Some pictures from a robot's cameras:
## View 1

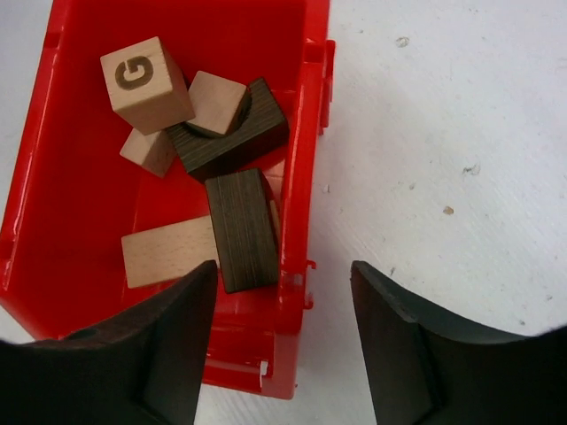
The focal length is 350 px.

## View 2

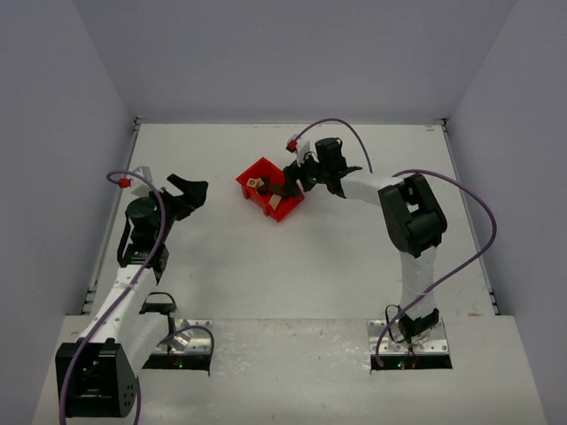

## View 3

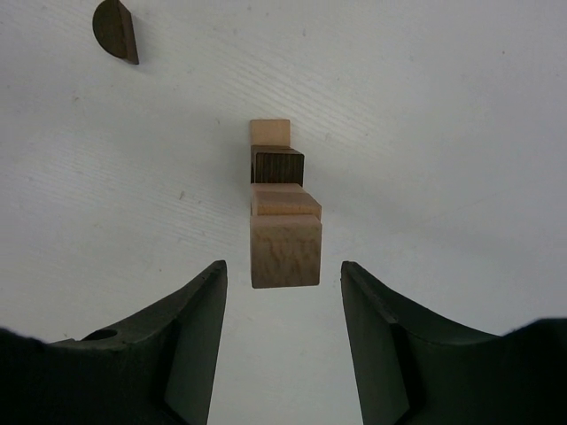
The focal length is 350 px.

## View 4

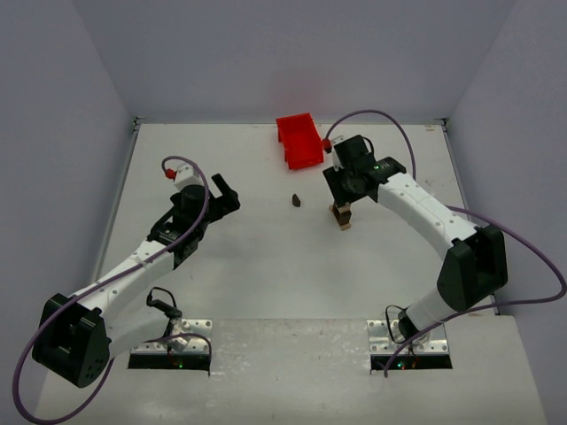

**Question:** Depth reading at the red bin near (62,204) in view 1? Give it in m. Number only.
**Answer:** 0.158

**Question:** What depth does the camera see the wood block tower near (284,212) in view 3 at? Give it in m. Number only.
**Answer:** 0.157

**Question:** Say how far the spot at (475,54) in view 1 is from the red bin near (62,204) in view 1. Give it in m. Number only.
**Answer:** 0.233

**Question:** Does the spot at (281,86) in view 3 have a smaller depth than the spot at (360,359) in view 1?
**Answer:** nope

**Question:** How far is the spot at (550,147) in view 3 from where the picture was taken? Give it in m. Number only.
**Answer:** 0.317

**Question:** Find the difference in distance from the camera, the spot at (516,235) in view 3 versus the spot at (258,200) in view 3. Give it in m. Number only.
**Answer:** 0.179

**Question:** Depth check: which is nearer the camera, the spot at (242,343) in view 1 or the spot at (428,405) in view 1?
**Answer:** spot at (428,405) in view 1

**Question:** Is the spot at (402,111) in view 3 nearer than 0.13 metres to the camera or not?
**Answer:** nope

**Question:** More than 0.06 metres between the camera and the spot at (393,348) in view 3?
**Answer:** yep

